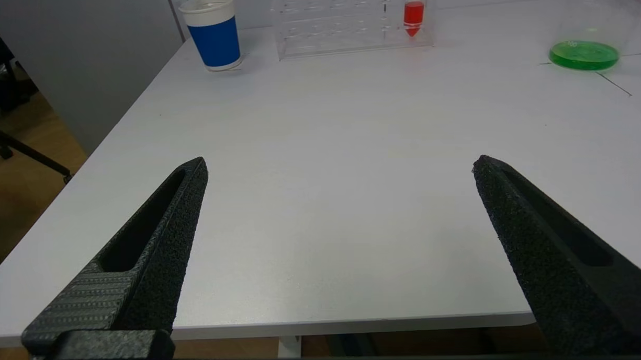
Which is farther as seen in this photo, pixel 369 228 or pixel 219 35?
pixel 219 35

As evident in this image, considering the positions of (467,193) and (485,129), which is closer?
(467,193)

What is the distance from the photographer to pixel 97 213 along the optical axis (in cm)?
30.8

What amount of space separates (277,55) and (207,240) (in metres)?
0.36

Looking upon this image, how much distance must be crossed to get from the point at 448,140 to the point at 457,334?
17.9 centimetres

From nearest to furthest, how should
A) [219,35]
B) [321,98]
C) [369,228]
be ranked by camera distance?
[369,228]
[321,98]
[219,35]

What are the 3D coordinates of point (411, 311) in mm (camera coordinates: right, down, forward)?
(57, 83, 212)

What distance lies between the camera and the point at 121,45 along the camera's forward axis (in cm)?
74.6

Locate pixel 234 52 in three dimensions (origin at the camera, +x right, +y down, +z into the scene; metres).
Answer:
(-0.129, -0.192, 0.504)

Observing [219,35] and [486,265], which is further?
[219,35]

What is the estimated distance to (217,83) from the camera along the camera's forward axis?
0.48 m

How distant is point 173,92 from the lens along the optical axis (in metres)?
0.47

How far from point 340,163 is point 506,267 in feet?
0.53

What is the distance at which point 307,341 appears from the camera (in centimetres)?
23.4

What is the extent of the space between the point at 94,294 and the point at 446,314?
0.20 metres

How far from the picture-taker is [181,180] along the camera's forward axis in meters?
0.10

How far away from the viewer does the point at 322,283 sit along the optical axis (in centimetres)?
23.3

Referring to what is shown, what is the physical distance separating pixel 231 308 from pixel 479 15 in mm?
603

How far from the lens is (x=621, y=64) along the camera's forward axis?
39.9cm

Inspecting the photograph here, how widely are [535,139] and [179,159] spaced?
0.35m

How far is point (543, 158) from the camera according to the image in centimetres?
29.8

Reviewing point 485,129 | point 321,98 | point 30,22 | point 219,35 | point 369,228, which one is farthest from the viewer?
point 30,22

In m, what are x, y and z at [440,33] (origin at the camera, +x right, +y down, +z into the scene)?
(0.188, -0.231, 0.527)
